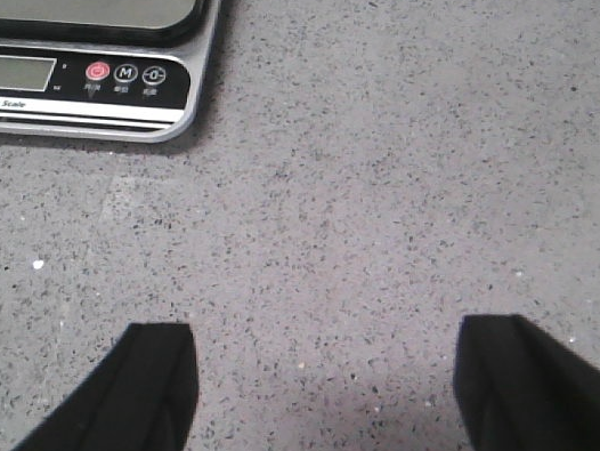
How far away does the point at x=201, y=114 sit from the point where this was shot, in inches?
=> Roughly 12.0 in
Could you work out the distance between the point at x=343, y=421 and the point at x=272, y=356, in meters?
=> Roughly 0.040 m
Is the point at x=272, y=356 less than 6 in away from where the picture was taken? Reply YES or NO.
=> NO
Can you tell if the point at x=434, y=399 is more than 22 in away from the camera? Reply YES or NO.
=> NO
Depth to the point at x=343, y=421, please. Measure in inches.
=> Roughly 9.0 in
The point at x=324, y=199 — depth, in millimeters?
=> Roughly 279 mm
